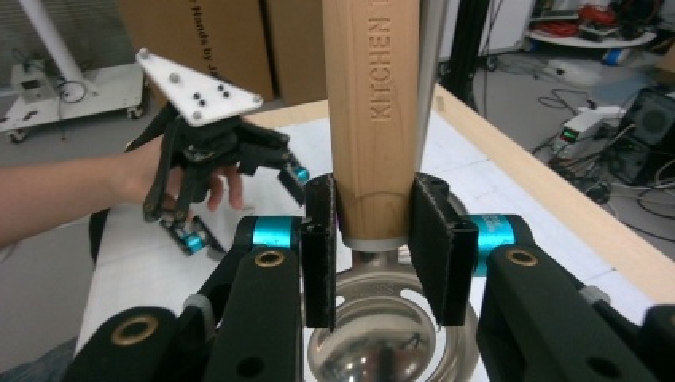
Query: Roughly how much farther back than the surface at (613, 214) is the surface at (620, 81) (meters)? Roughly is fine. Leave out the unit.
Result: 0.8
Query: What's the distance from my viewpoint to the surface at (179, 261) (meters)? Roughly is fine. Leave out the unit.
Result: 0.4
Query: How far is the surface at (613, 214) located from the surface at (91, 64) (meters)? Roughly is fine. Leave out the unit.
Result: 2.8
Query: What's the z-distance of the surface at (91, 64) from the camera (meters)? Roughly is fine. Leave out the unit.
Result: 2.1
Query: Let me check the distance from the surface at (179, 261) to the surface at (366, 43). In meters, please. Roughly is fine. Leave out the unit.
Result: 0.4
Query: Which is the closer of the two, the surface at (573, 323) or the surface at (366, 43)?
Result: surface at (573, 323)
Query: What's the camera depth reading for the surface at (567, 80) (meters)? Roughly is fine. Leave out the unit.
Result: 2.1
